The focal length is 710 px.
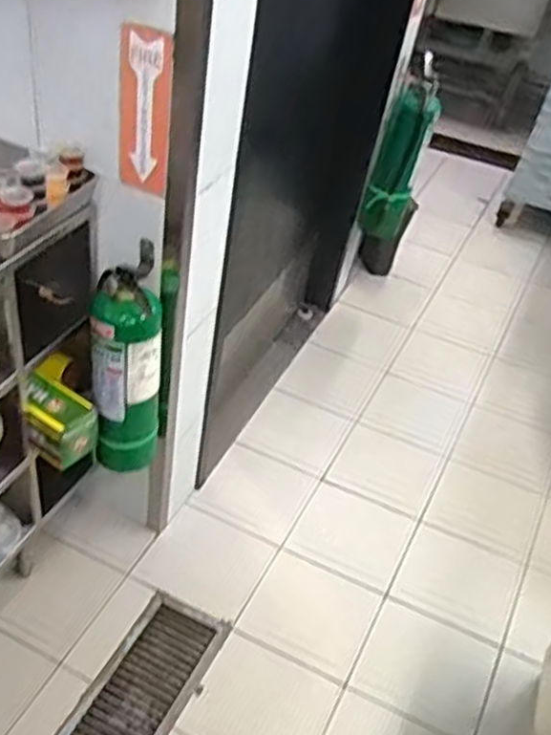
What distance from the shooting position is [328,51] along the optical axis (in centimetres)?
225.3

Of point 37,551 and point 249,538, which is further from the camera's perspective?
point 249,538

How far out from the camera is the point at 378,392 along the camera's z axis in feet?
8.500

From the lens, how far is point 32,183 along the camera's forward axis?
1.252 metres

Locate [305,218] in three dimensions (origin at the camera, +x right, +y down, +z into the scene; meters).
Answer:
(0.082, -0.461, 2.601)

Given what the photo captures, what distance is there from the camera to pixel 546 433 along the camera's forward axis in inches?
100.51

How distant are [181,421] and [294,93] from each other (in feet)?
3.357

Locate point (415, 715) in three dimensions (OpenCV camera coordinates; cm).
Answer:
(33.9, 81.6, 160.2)

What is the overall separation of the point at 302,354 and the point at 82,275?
4.054ft

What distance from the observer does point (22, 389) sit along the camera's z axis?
4.561ft

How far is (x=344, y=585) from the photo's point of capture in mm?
1902

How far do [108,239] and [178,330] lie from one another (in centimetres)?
23.3

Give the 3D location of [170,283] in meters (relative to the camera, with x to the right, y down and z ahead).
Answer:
(-0.209, -0.152, 1.452)

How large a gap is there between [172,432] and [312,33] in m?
1.129

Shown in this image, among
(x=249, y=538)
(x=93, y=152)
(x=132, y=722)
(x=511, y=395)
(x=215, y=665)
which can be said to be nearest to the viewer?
(x=93, y=152)

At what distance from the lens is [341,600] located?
1857 millimetres

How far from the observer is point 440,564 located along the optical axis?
201.5 centimetres

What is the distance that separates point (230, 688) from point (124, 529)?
1.707 feet

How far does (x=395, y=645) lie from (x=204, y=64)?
52.92 inches

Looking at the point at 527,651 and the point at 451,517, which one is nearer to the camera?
the point at 527,651

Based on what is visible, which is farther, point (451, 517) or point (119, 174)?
point (451, 517)

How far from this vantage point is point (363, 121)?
8.199 feet

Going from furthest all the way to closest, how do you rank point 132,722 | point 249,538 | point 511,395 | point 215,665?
point 511,395 → point 249,538 → point 215,665 → point 132,722
